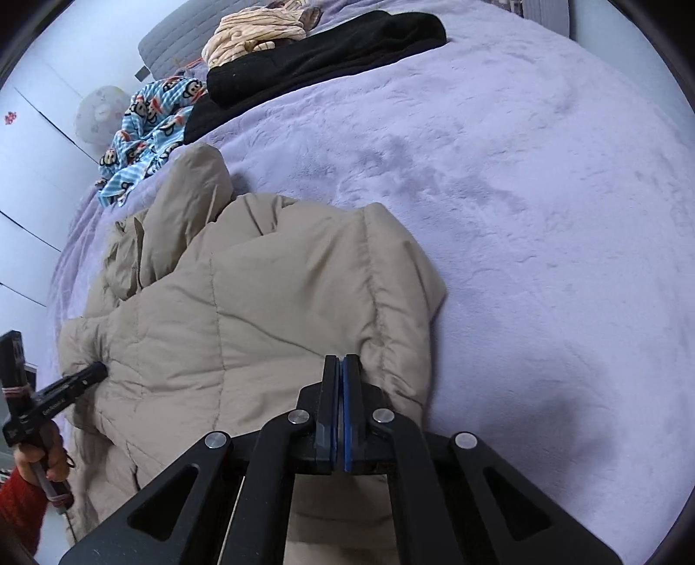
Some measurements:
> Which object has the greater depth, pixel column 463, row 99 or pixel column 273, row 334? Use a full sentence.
Of pixel column 463, row 99 and pixel column 273, row 334, the one sitting further away is pixel column 463, row 99.
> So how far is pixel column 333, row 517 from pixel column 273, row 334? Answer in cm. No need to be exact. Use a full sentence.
A string stretched from pixel column 333, row 517 to pixel column 273, row 334 would measure 9 centimetres.
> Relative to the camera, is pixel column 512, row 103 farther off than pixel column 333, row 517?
yes
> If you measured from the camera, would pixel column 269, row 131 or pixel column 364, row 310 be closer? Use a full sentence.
Between pixel column 269, row 131 and pixel column 364, row 310, the lens is nearest to pixel column 364, row 310.
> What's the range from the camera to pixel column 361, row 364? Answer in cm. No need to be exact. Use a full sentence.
Pixel column 361, row 364 lies at roughly 11 centimetres from the camera.
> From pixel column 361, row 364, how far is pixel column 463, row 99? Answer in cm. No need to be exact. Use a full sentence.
The Euclidean distance from pixel column 361, row 364 to pixel column 463, row 99 measures 29 centimetres.
